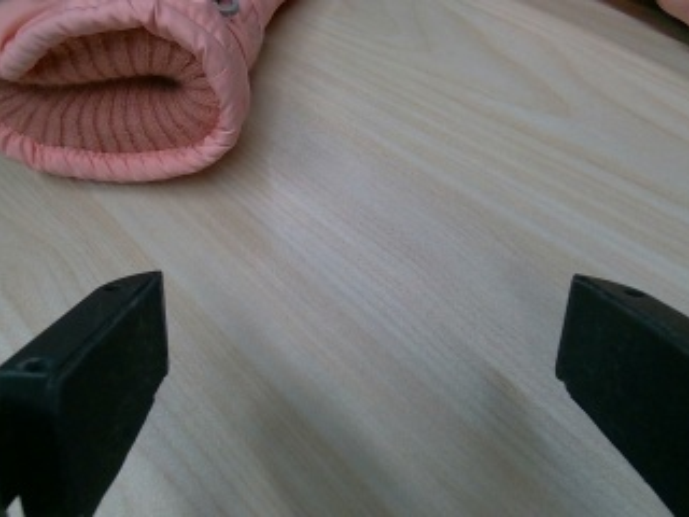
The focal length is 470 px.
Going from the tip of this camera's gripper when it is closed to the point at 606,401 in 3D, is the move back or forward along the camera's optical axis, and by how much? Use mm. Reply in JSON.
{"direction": "back", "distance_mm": 33}

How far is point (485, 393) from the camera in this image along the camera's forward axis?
0.119 metres

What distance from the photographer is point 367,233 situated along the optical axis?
14.3 centimetres

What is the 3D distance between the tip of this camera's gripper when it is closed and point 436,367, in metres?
0.032

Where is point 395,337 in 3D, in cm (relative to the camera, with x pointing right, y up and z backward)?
(1.3, -2.1, -12.7)

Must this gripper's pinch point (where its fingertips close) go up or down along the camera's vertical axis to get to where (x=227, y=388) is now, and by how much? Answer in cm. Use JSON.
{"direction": "down", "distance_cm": 2.8}

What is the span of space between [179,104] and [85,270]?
0.202ft

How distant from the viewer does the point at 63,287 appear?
139mm

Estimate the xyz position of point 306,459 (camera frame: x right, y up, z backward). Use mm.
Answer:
(-9, -49, -113)

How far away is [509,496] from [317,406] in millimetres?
48

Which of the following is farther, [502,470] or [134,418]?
[502,470]

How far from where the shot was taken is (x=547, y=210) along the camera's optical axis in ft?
0.473

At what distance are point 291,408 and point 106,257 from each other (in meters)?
0.077

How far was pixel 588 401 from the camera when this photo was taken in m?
0.084

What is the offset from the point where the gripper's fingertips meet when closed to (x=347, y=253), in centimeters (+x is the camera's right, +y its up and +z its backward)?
(-0.1, 0.8, -2.8)

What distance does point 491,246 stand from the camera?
0.456 ft

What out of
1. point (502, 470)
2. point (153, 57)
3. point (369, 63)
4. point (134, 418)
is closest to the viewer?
point (134, 418)

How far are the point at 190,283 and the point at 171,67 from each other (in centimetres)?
6.6

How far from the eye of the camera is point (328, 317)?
0.130 meters

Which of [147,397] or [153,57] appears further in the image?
[153,57]

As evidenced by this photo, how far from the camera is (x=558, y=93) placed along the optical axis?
0.167 meters

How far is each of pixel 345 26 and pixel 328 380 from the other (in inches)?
5.65

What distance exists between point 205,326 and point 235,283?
0.015 meters

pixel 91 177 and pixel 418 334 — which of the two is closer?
pixel 418 334

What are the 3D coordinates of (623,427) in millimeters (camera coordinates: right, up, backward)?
(44, -27, -76)

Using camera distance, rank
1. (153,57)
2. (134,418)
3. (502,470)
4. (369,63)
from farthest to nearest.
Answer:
1. (369,63)
2. (153,57)
3. (502,470)
4. (134,418)

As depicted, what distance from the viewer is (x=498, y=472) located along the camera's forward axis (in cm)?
11.0
